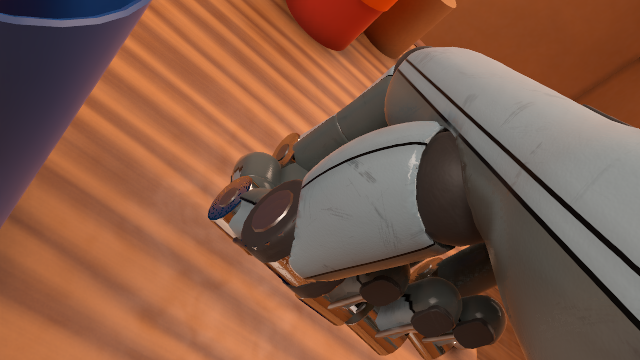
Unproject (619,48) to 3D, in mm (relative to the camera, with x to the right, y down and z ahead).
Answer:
(1553, -682, 2770)

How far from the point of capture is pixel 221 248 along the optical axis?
456 millimetres

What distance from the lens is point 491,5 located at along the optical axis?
273.6 cm

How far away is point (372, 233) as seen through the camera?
0.113 metres

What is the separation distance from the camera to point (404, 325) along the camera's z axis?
15.1 cm

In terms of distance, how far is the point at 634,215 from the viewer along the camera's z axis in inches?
2.53

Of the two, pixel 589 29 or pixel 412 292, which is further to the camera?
pixel 589 29

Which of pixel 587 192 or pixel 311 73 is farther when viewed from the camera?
pixel 311 73

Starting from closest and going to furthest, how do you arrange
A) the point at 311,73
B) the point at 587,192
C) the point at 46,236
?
the point at 587,192 → the point at 46,236 → the point at 311,73

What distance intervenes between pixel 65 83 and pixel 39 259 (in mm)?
209

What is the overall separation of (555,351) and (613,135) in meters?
0.033

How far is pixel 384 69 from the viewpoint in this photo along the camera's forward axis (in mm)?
883

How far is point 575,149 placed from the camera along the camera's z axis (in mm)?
77

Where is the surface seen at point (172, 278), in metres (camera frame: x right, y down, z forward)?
(-0.113, 0.075, 0.408)

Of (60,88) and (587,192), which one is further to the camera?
(60,88)

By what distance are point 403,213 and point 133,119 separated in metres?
0.404

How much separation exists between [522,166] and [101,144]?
1.326 ft

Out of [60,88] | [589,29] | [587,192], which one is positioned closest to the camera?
[587,192]

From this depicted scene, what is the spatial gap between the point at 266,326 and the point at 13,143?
0.949ft

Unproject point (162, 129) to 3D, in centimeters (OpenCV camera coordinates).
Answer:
(-14.2, -4.6, 48.2)

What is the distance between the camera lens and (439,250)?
0.372ft

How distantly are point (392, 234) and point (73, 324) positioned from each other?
0.983ft

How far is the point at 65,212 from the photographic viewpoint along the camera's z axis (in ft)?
1.242
